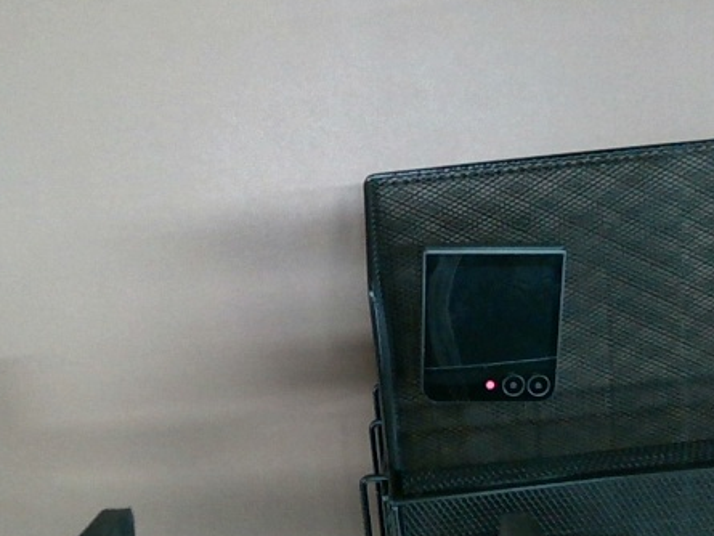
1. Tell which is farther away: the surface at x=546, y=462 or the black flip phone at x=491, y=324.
the black flip phone at x=491, y=324
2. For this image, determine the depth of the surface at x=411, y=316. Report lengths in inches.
15.8 inches
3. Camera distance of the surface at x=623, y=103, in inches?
15.1 inches
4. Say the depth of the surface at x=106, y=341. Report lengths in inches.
16.1 inches
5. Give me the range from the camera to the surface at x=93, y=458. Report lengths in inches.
16.6 inches
